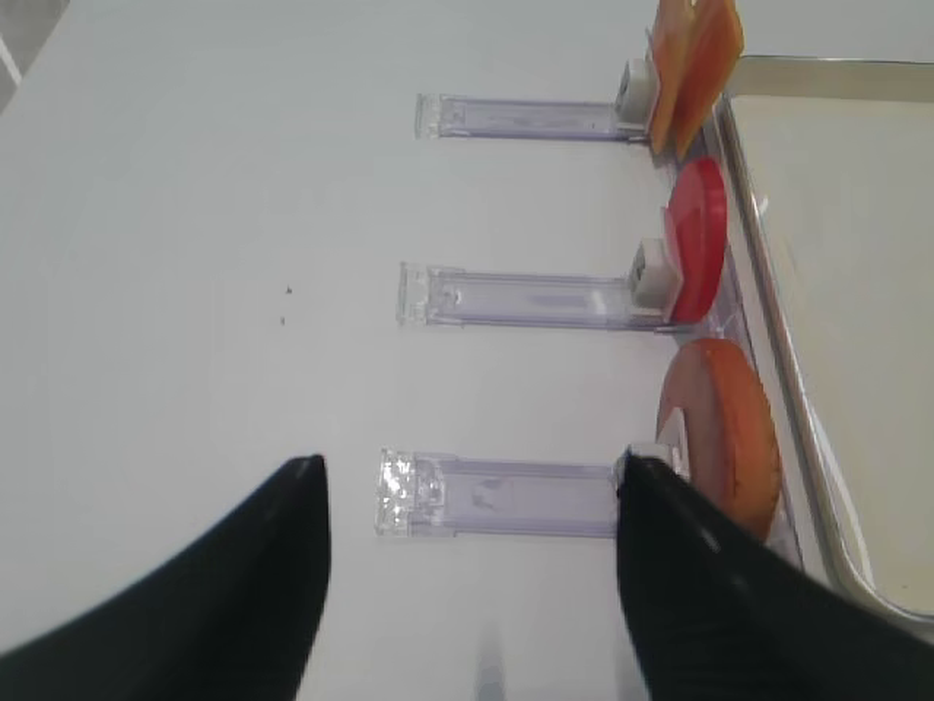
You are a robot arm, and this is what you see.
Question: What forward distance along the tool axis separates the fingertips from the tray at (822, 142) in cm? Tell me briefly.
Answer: Approx. 37.6 centimetres.

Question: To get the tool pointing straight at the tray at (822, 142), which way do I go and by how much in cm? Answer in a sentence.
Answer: I'd say 23.4 centimetres right and 0.5 centimetres up.

